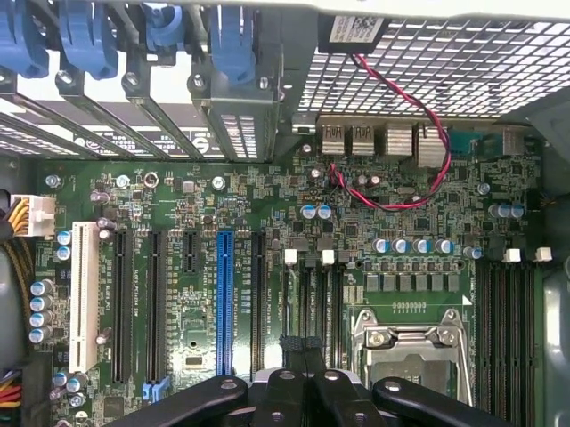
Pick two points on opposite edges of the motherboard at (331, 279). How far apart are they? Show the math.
Physical size ≈ 31.2 cm
Edge pixels: (50, 280), (541, 279)
Size in pixels = √((541 − 50)² + (280 − 279)²) = 491 px
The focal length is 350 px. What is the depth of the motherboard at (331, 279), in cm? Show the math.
Distance from the camera = focal length × physical size / size in pixels = 350 × 31.2 / 491 = 22.2 cm
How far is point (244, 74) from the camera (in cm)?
10.5
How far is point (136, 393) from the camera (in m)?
0.21
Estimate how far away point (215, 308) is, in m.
0.22
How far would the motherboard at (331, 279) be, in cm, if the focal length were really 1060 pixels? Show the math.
Distance from the camera = focal length × physical size / size in pixels = 1060 × 31.2 / 491 = 67.4 cm
